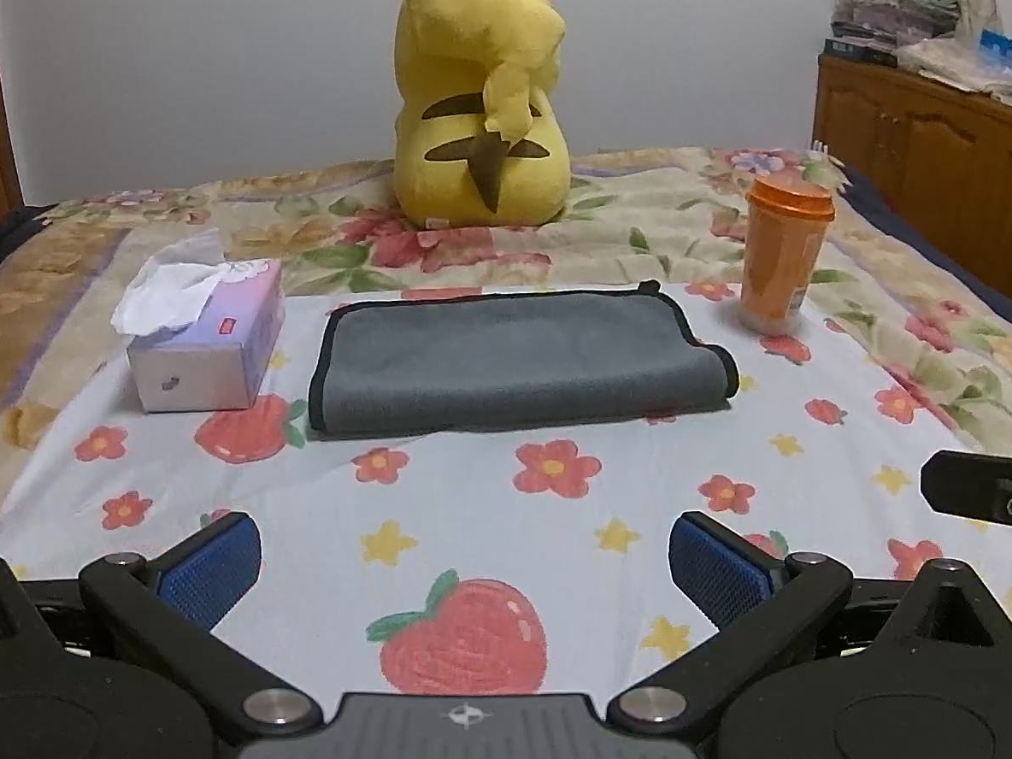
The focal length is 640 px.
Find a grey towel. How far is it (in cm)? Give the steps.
Position in the image: (515, 361)
Edge pixels: (313, 375), (721, 346)
Size in the image = √((721 − 313)² + (375 − 346)²) = 409 px
Real size ≈ 29.6 cm
Distance = focal length × real size / size in the image = 640 × 29.6 / 409 = 46.3 cm
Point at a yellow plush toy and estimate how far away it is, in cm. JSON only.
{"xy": [481, 97], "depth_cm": 73.2}
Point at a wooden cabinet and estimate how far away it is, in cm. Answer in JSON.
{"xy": [977, 182], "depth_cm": 112.2}
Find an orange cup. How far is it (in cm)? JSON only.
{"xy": [785, 255], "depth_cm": 49.3}
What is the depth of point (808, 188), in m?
0.482
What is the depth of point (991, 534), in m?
0.304
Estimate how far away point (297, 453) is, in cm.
39.8
